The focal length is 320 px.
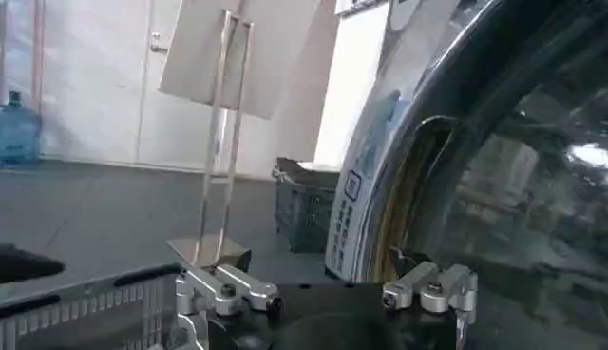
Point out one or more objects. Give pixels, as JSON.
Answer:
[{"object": "sign stand", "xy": [223, 143]}]

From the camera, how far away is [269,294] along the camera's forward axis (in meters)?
0.127

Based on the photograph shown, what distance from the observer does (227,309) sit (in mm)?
119

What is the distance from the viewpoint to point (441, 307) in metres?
0.130
